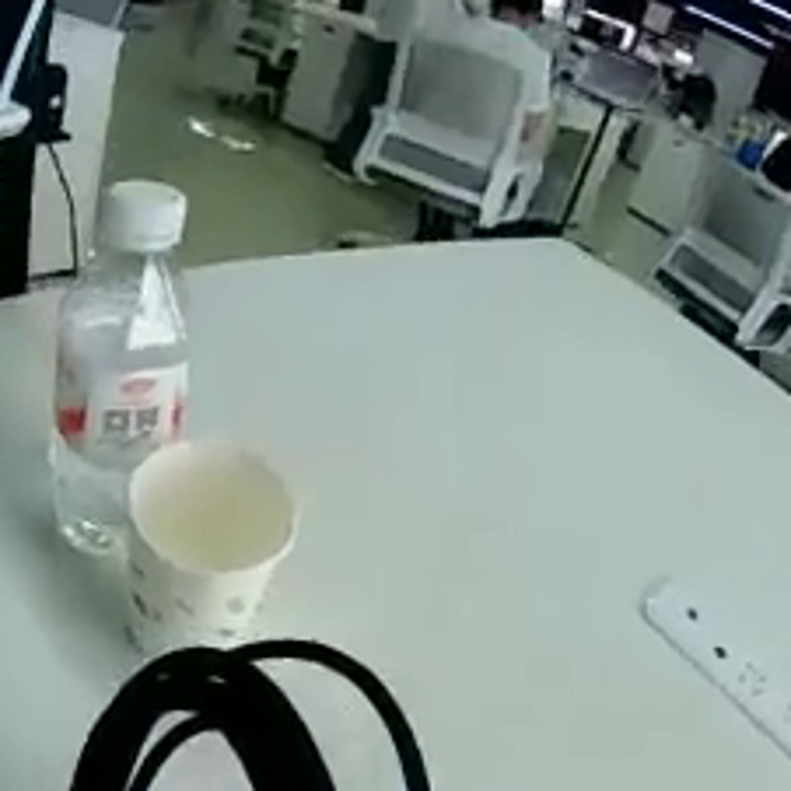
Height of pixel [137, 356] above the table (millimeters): 116
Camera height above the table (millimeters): 275
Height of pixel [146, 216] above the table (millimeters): 171
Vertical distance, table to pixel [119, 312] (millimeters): 132
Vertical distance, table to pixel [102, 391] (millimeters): 101
